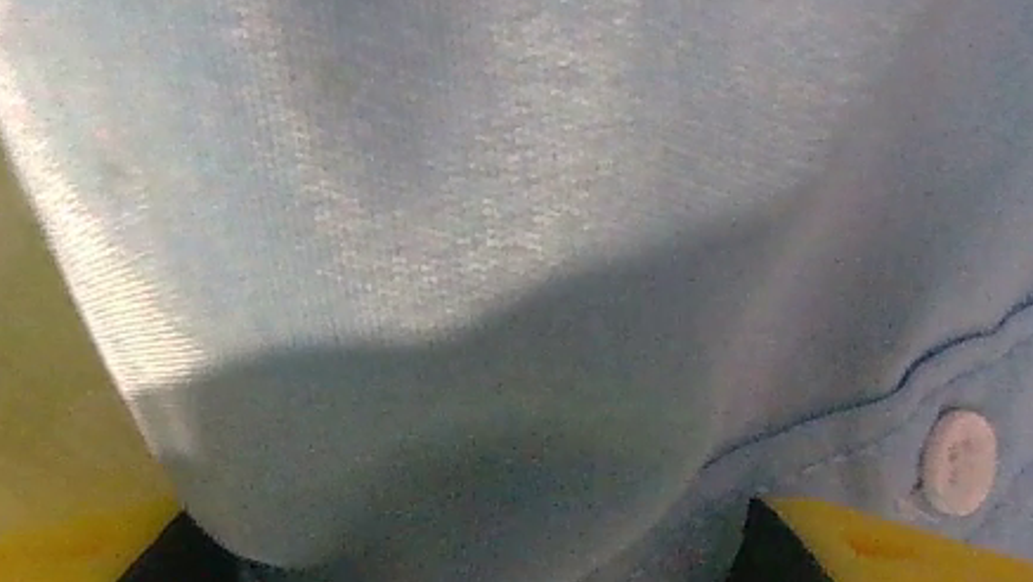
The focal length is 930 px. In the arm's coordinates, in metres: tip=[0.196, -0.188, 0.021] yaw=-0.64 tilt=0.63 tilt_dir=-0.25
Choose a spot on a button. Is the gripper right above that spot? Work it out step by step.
Button: at (960, 460)
Where the gripper would land: (476, 488)
Offset right in the image ≈ 0.060 m
Offset up in the image ≈ -0.008 m, ignoring height (the point only appears above the landing spot because of the viewpoint)
Image right, in the arm's axes = (cos(yaw), sin(yaw)) = (cos(-0.64), sin(-0.64)) = (0.802, -0.597)
Image up, in the arm's axes = (-sin(yaw), cos(yaw)) = (0.597, 0.802)
Move = offset right × image right + offset up × image up = 0.060 × (0.802, -0.597) + (-0.008) × (0.597, 0.802) = (0.043, -0.042) m
Target = tip + move = (0.196, -0.188) + (0.043, -0.042) = (0.239, -0.230) m
Length of the move = √(0.043² + (-0.042)²) = 0.060 m
Lined up (within 0.02 m)? 0.060 ≥ 0.02, so no
